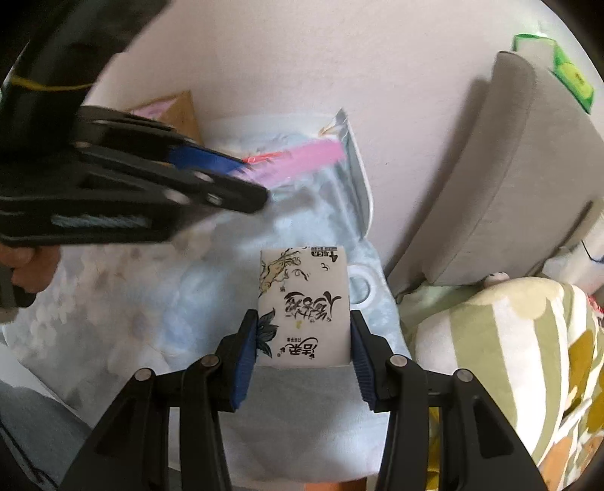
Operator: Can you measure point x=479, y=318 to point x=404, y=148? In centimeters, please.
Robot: 28.7 centimeters
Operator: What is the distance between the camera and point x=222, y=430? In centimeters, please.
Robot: 12.0 centimeters
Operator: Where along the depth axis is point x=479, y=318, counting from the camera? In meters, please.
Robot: 0.270 meters
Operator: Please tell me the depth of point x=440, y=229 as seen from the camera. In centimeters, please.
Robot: 34.3 centimeters
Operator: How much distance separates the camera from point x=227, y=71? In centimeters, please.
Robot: 22.6 centimeters
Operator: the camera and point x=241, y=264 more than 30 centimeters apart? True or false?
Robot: false
